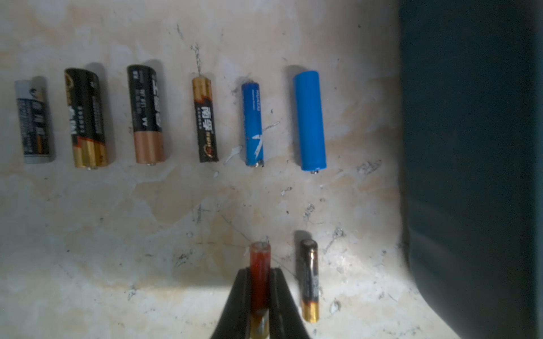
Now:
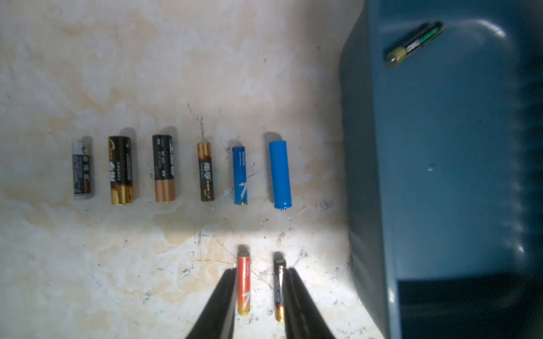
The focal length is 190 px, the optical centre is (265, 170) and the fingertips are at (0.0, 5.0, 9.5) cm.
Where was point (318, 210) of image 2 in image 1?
[359, 174]
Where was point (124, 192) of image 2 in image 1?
[92, 151]
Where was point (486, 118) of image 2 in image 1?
out of view
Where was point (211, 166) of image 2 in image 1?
[213, 113]
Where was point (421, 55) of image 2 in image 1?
out of view
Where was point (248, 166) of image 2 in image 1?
[264, 114]
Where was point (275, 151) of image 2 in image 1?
[302, 88]
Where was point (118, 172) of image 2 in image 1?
[80, 121]
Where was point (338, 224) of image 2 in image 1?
[387, 193]
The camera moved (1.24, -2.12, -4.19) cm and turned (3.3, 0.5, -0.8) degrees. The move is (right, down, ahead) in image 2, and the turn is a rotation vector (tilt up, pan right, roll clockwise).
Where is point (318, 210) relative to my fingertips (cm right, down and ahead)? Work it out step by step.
In image 1: (359, 174)
Lens distortion: small
Without the rotation = (359, 174) rotated by (-3.3, -0.5, 0.8) degrees = (357, 186)
Parallax in x = 357 - 318 = 39 px
Pixels from centre = 357 - 265 = 92 px
Depth = (focal length * move right - pixels from centre * move ahead) / parallax = (190 * 1.24 - 92 * (-4.19)) / 39 = (235.6 - (-385.48)) / 39 = 621.08 / 39 = 15.9 cm
Right of the camera ~ 4.4 cm
Down from the camera ~ 3.2 cm
From the fingertips = (right, down, depth) - fingertips = (4.4, 3.2, 15.9) - (0.0, 5.0, 9.5) = (4.4, -1.8, 6.4) cm
Between the fingers? no
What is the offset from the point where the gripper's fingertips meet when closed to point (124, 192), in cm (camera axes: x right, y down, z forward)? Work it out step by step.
In image 1: (92, 151)
Lens distortion: small
Without the rotation = (92, 151) rotated by (-3.3, -0.5, 0.8) degrees = (90, 159)
Parallax in x = 90 - 124 = -34 px
Pixels from centre = 90 - 265 = -175 px
Depth = (focal length * move right - pixels from centre * move ahead) / parallax = (190 * 1.24 - (-175) * (-4.19)) / (-34) = (235.6 - 733.25) / (-34) = -497.65 / (-34) = 14.6 cm
Right of the camera = (x - centre x) * depth / focal length = (124 - 265) * 14.6 / 190 = -10.8 cm
Down from the camera = (y - centre y) * depth / focal length = (192 - 170) * 14.6 / 190 = 1.7 cm
From the fingertips = (right, down, depth) - fingertips = (-10.8, 1.7, 14.6) - (0.0, 5.0, 9.5) = (-10.8, -3.3, 5.1) cm
Between the fingers? no
